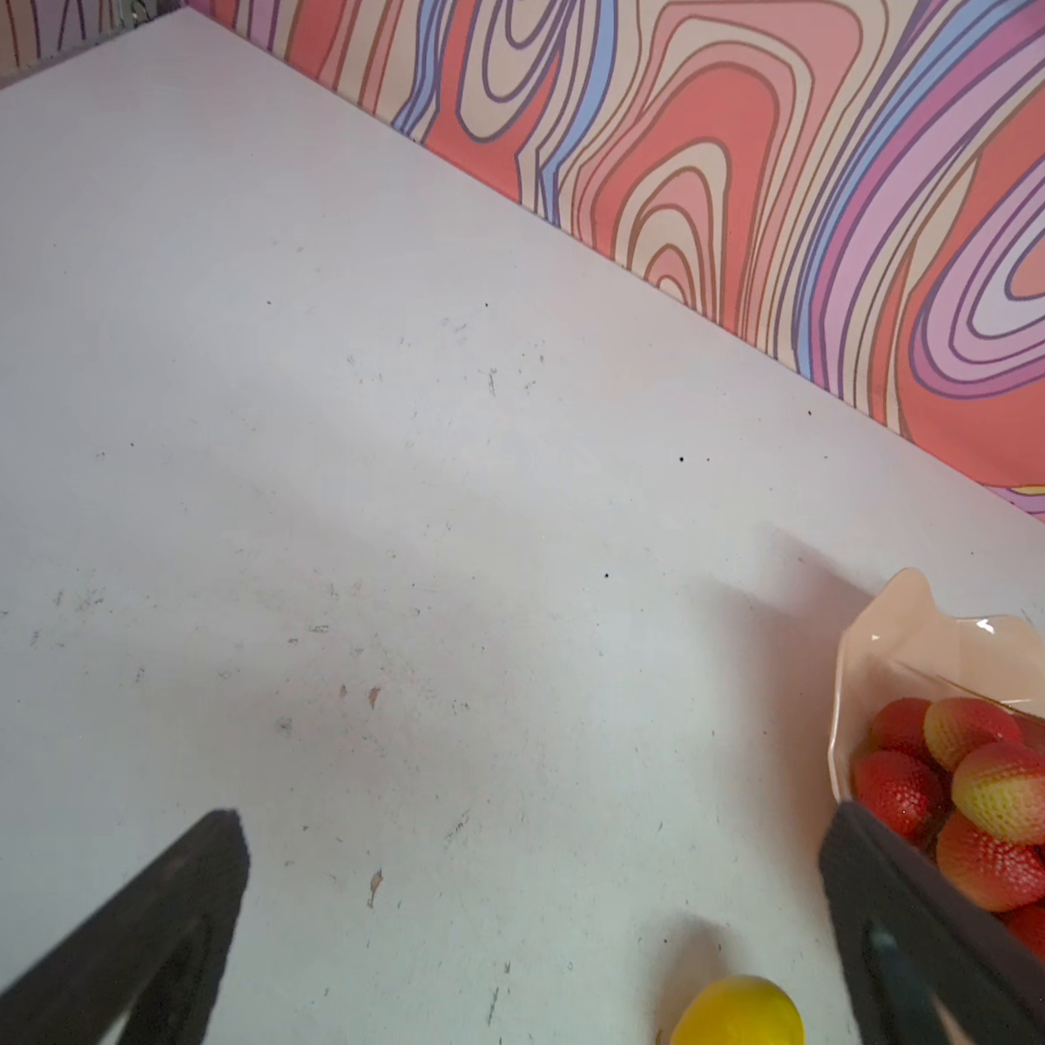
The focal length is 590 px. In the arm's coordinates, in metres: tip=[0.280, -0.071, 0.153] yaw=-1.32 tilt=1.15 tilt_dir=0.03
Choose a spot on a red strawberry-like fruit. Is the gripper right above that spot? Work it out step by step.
Red strawberry-like fruit: pixel (990, 868)
Spot straight below the gripper: (330, 920)
Offset right in the picture ≈ 0.249 m
Offset up in the picture ≈ 0.016 m
Picture right, in the arm's axes = (cos(yaw), sin(yaw)) = (cos(-1.32), sin(-1.32)) = (0.248, -0.969)
Picture up, in the arm's axes = (-sin(yaw), cos(yaw)) = (0.969, 0.248)
Move = offset right × picture right + offset up × picture up = 0.249 × (0.248, -0.969) + 0.016 × (0.969, 0.248) = (0.077, -0.237) m
Goal = tip + move = (0.280, -0.071) + (0.077, -0.237) = (0.357, -0.308) m
Distance to move = √(0.077² + (-0.237)²) = 0.249 m
Lined up (within 0.02 m)? 0.249 ≥ 0.02, so no
